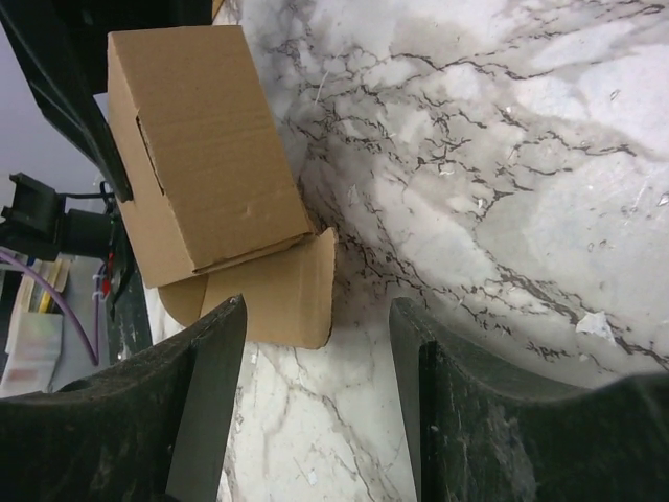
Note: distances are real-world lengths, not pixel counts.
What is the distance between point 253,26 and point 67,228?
37.1 cm

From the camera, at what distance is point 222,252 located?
0.508 ft

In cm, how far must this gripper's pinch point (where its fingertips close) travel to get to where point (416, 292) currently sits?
4.5

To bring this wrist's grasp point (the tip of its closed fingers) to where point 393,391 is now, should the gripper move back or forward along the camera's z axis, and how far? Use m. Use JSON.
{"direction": "forward", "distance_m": 0.021}

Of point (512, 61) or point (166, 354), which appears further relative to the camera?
point (512, 61)

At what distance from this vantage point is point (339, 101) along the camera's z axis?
9.02 inches

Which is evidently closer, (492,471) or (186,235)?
(492,471)

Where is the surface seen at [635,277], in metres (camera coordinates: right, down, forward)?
(0.083, 0.007, 0.113)

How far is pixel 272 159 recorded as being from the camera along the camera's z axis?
16.8 cm

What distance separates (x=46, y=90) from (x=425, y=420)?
0.825ft

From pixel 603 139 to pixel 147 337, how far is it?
43.0cm

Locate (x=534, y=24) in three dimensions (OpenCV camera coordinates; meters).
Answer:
(0.071, -0.082, 0.146)

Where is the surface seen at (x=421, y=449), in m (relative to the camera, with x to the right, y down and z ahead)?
(0.021, 0.049, 0.102)

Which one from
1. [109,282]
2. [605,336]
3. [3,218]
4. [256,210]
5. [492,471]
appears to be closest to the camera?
[492,471]

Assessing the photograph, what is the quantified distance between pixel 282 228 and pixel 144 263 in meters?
0.150

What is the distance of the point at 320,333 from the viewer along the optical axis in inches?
6.35

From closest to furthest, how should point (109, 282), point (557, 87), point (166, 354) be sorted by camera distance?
point (166, 354), point (557, 87), point (109, 282)

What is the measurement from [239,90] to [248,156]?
0.027 metres

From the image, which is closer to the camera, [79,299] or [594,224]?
[594,224]

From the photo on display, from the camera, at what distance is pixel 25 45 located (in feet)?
0.615

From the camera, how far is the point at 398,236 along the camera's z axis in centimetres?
18.1

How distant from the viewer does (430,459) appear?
3.73 inches

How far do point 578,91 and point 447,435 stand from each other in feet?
0.382

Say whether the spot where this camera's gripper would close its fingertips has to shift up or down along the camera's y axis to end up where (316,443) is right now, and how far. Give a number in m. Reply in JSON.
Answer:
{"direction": "down", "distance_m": 0.076}

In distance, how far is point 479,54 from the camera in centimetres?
16.3

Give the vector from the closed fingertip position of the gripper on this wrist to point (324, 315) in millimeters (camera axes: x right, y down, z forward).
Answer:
(2, 6, 9)

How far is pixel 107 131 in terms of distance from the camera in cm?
21.7
